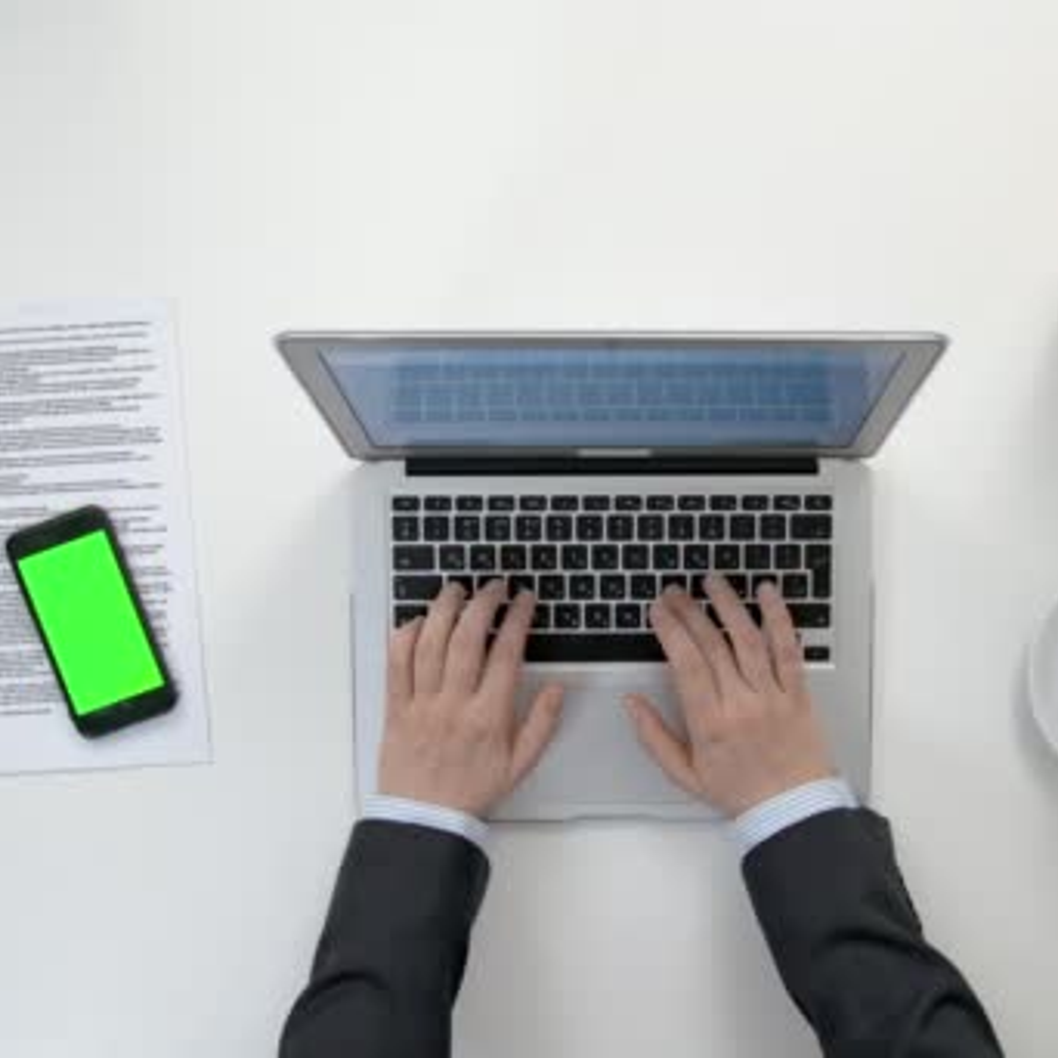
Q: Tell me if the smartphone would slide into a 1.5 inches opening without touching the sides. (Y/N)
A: N
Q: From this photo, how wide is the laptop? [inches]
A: 12.2 inches
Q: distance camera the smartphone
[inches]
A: 29.4 inches
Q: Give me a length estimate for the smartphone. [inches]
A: 5.4 inches
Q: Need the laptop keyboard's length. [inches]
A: 10.7 inches
